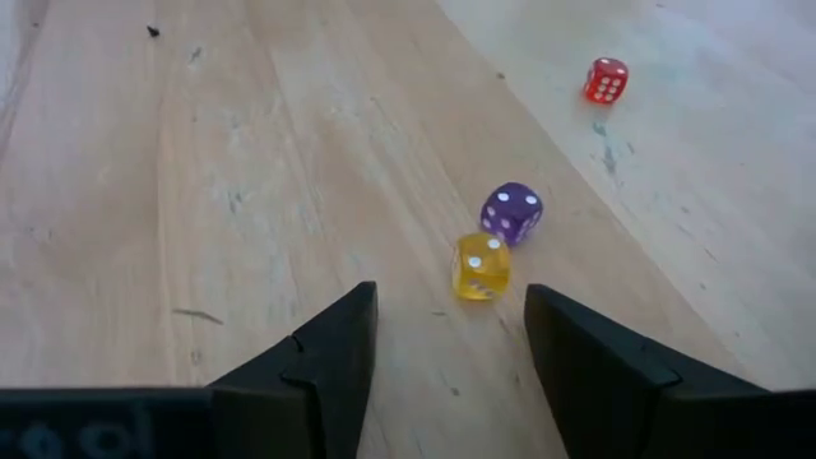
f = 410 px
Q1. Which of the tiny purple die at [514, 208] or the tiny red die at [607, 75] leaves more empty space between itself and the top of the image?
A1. the tiny purple die

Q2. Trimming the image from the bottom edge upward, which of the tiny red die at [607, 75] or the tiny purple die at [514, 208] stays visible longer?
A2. the tiny red die

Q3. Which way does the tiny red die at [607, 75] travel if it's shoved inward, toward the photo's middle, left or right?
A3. left

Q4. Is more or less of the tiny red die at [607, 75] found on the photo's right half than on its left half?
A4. more

